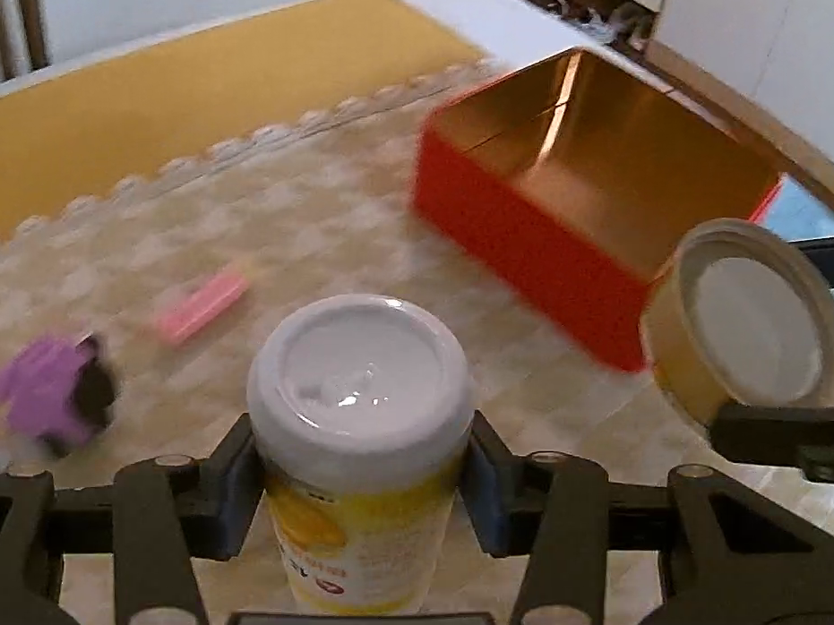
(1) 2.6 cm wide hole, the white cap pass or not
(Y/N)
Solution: N
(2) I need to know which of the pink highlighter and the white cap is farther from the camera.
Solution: The pink highlighter, it's more distant.
